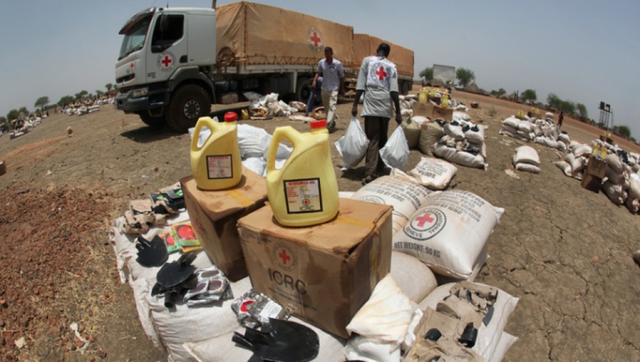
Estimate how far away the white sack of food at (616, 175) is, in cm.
428.5
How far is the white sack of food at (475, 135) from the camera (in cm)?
451.2
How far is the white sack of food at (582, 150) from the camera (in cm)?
497.3
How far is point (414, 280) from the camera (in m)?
1.972
